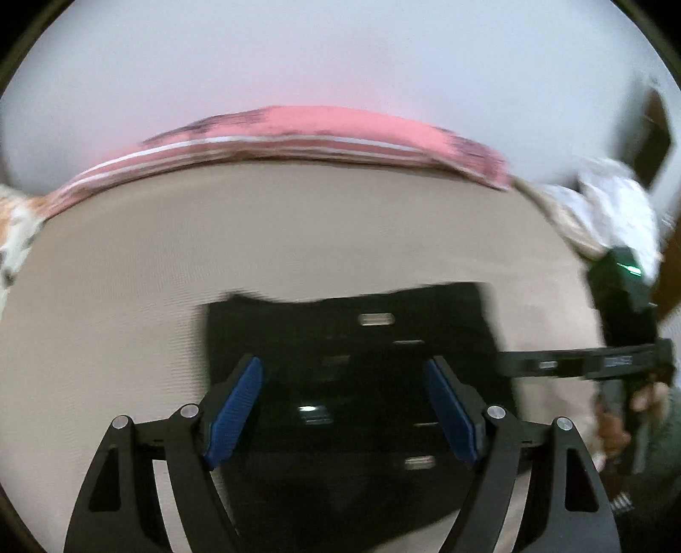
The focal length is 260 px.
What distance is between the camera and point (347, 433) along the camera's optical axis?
0.608 ft

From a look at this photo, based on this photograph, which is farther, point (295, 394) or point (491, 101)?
point (491, 101)

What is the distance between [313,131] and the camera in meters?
0.371

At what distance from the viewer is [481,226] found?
41.4 cm

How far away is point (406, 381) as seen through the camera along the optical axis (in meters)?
0.215

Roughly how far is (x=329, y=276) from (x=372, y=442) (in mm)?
177

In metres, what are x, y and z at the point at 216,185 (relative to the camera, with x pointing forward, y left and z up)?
(0.356, 0.195, 0.160)

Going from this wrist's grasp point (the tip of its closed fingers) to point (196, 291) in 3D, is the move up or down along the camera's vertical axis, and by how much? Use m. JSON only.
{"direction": "up", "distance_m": 0.031}

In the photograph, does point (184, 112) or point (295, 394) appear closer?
point (295, 394)

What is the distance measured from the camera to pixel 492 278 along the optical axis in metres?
0.336

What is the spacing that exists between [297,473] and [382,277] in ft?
0.732

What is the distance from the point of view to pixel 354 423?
19.1cm

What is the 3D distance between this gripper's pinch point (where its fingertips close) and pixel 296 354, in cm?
9.6

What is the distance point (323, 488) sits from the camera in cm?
15.7

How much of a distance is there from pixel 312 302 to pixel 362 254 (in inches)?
3.83

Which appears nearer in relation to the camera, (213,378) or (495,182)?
(213,378)

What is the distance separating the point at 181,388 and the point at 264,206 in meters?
0.254

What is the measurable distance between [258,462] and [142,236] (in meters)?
0.312

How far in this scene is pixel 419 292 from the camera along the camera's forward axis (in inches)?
10.60

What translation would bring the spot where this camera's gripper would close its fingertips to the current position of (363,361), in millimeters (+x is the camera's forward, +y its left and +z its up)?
(90, -20, -29)

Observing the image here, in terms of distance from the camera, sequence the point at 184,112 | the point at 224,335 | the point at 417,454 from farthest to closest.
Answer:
the point at 184,112, the point at 224,335, the point at 417,454

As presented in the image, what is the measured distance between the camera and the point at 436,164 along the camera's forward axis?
1.550 ft

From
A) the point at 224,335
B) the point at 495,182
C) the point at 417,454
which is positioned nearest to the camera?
the point at 417,454

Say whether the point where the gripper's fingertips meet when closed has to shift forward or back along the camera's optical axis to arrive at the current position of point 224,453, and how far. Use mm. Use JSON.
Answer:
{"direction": "back", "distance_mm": 65}

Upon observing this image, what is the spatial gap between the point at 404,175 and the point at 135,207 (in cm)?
47.9

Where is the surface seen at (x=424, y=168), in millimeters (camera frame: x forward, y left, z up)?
(489, -174, 249)

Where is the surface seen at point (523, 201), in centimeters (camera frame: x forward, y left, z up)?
(54.4, -48.1, 22.6)
